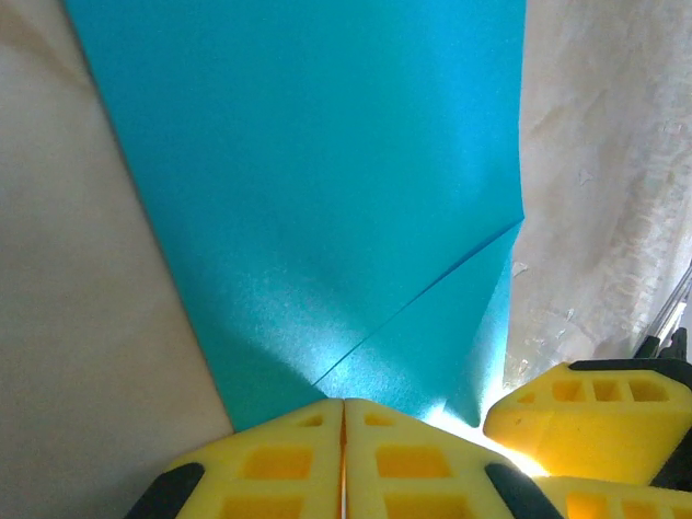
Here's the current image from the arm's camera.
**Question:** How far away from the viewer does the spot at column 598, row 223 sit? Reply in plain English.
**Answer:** The scene depth at the spot at column 598, row 223 is 19.6cm.

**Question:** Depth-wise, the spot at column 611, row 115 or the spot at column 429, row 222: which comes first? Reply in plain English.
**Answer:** In the comparison between the spot at column 611, row 115 and the spot at column 429, row 222, the closer to the camera is the spot at column 429, row 222.

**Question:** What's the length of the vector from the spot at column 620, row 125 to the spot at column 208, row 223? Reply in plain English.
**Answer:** The real-world distance between the spot at column 620, row 125 and the spot at column 208, row 223 is approximately 18.4cm.

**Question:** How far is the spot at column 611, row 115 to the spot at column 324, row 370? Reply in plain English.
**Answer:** The segment joining the spot at column 611, row 115 and the spot at column 324, row 370 has a length of 15.5cm.

